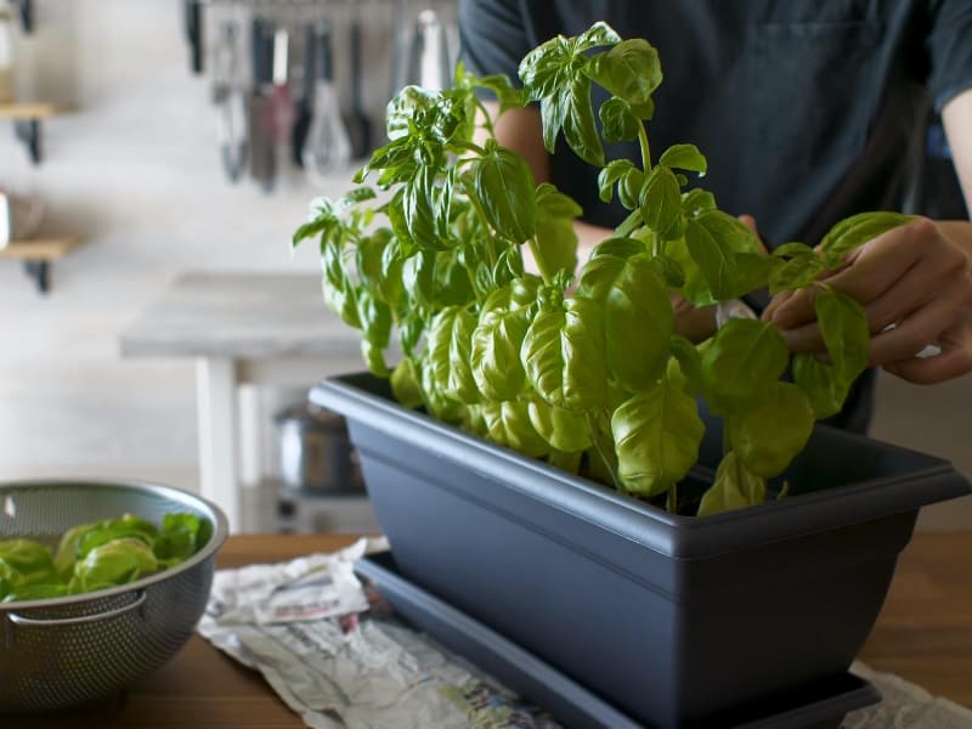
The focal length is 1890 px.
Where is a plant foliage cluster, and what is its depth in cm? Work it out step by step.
Location: (586, 320)
Edge pixels: (362, 169), (834, 412)
Span in pixels = sqrt((834 - 362)^2 + (412 - 169)^2) = 531 px
Actual span: about 38.1 cm
Depth = focal length * actual span / span in pixels = 1890 * 38.1 / 531 = 135.6 cm
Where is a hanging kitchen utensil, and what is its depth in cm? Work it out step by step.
Location: (261, 106)
Edge pixels: (259, 17), (265, 191)
Span in pixels = sqrt((265 - 259)^2 + (191 - 17)^2) = 174 px
Actual span: about 26.6 cm
Depth = focal length * actual span / span in pixels = 1890 * 26.6 / 174 = 288.9 cm
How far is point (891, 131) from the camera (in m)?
1.867
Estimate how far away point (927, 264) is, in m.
1.405
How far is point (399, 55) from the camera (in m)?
2.861
